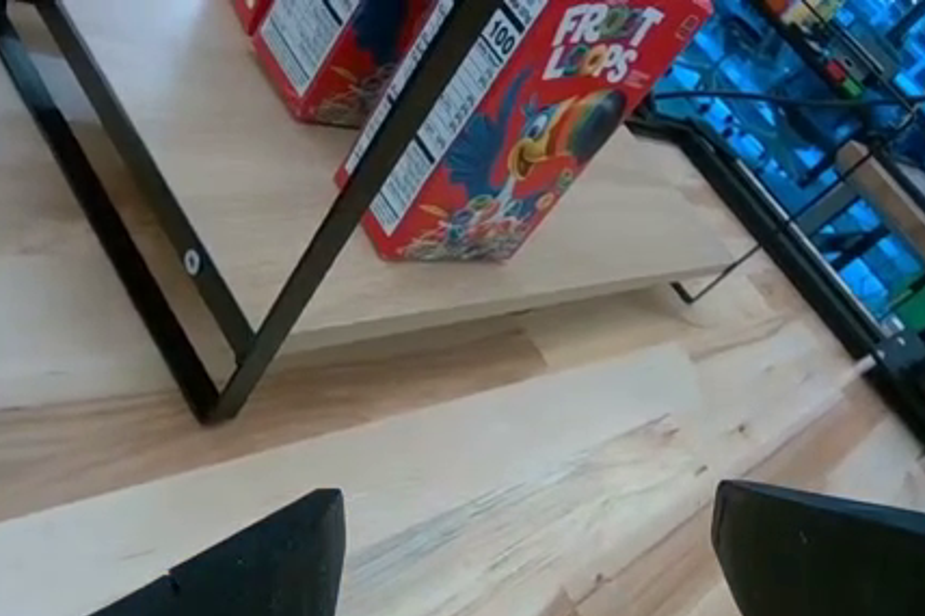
Relative to the gripper, how far over to the left or right is the box seen at x=565, y=63 (inches)? -> 0.8 right
